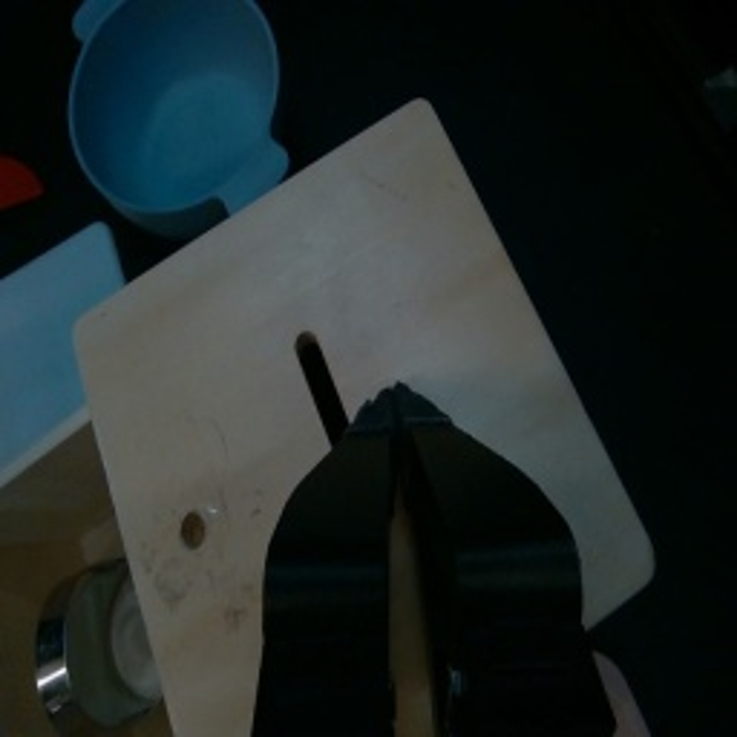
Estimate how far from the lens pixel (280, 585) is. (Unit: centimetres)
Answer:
7.1
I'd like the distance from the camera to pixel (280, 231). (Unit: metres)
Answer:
0.146
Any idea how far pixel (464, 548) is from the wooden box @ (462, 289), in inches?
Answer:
3.2
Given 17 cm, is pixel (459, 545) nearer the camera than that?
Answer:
Yes.
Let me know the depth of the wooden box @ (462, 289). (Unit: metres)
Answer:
0.141
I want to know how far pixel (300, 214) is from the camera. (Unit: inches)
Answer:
5.8
